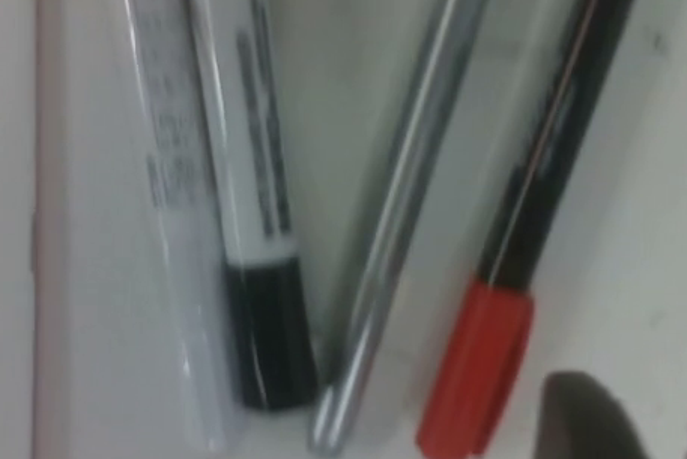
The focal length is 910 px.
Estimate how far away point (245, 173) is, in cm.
17.3
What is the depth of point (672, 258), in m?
0.187
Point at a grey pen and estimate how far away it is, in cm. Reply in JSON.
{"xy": [379, 258], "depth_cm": 18.8}
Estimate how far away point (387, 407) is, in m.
0.203
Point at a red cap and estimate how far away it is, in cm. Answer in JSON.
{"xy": [489, 339], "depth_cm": 18.8}
